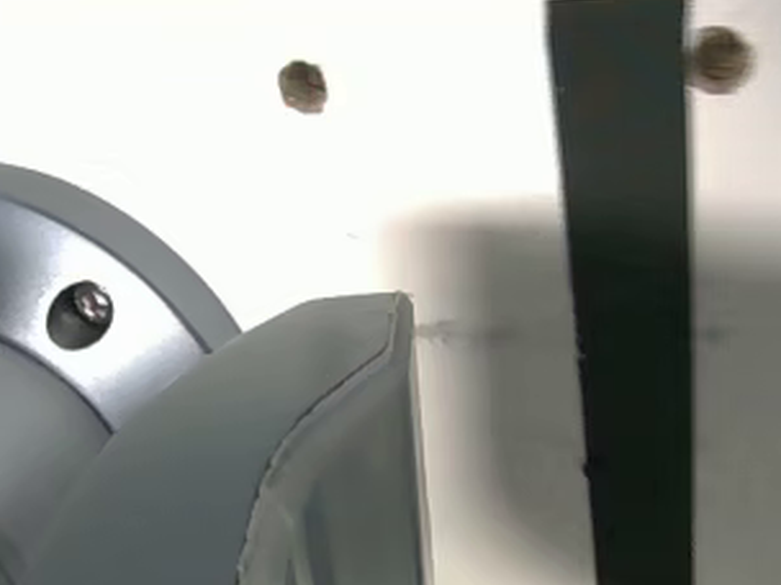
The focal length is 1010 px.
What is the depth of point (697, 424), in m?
0.177
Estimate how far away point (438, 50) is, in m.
0.151
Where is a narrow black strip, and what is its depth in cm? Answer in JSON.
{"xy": [617, 47], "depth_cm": 14.2}
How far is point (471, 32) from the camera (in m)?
0.148
